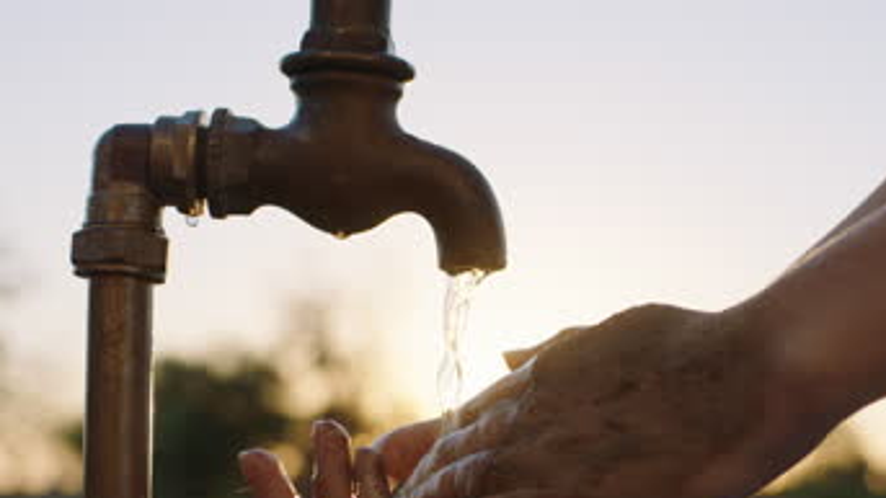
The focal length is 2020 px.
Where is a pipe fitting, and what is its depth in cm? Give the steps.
Location: (122, 210)
Opposite edges: (122, 274), (125, 127)
Size in pixels = √((125 − 122)² + (274 − 127)²) = 147 px
Real size ≈ 6.0 cm
Distance = focal length × real size / size in pixels = 2020 × 6.0 / 147 = 82.4 cm
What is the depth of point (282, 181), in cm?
82.3
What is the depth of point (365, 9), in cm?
82.5
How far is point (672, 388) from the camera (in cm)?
69.6
